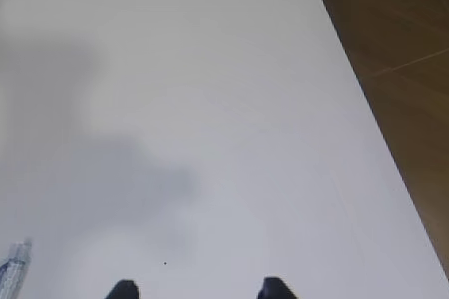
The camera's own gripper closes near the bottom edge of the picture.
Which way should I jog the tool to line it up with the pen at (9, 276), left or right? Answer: I'm going with left.
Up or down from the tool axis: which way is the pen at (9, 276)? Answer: You'd move down.
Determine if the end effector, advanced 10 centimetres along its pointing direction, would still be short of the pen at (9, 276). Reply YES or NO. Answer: YES.
